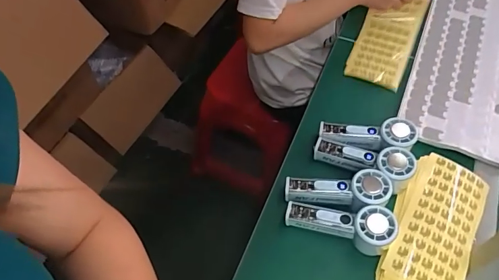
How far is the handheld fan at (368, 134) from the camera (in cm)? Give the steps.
Endpoints: (319, 135), (417, 130)
Real span ≈ 16.2 cm
Apparent span = √((417 - 319)² + (135 - 130)²) = 98 px
Focal length ≈ 400 px
Depth = focal length × real span / apparent span = 400 × 16.2 / 98 = 66.1 cm
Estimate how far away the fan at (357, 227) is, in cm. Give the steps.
Endpoints: (285, 224), (398, 229)
Real span ≈ 16.4 cm
Apparent span = √((398 - 285)² + (229 - 224)²) = 113 px
Depth = focal length × real span / apparent span = 400 × 16.4 / 113 = 58.1 cm
